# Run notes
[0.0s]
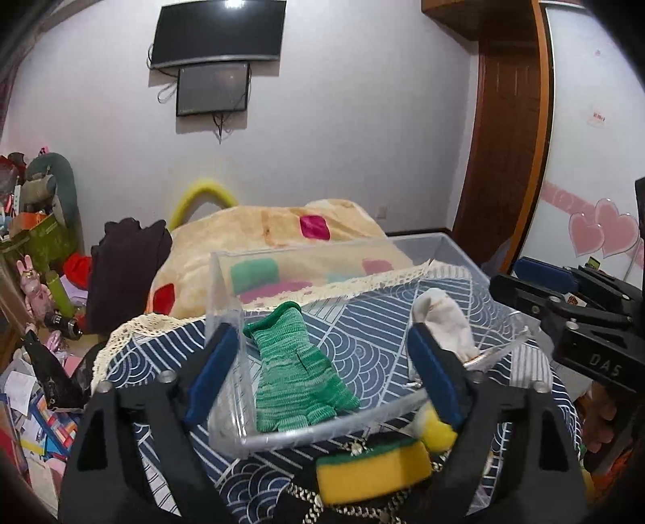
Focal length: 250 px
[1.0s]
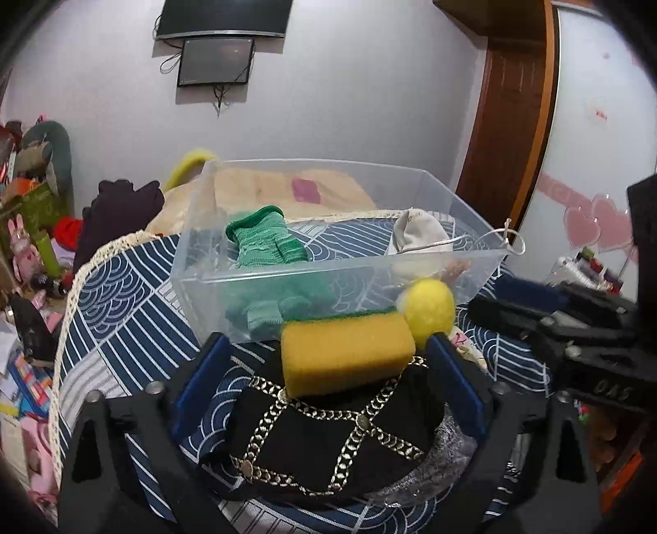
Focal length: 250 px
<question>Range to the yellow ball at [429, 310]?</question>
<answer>0.142 metres</answer>
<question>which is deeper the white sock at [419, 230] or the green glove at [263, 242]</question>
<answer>The white sock</answer>
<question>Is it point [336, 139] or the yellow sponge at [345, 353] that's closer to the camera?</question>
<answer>The yellow sponge at [345, 353]</answer>
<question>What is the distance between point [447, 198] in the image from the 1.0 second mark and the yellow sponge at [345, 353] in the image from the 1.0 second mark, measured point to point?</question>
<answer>0.229 metres</answer>
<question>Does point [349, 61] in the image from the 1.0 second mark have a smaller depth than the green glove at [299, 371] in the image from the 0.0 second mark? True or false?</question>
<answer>False</answer>
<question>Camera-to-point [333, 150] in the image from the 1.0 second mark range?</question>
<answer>1.574 metres</answer>
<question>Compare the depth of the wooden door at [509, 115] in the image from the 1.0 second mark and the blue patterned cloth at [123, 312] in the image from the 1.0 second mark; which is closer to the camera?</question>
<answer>The blue patterned cloth</answer>
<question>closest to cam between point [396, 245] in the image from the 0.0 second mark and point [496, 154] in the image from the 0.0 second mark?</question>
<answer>Point [396, 245] in the image from the 0.0 second mark</answer>
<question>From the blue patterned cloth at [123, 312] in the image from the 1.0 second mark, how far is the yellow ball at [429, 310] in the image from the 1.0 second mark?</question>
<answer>0.233 metres</answer>
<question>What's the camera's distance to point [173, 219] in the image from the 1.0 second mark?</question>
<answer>0.511 metres</answer>
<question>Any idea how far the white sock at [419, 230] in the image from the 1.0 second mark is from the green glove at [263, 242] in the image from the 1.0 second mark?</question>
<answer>0.141 metres</answer>
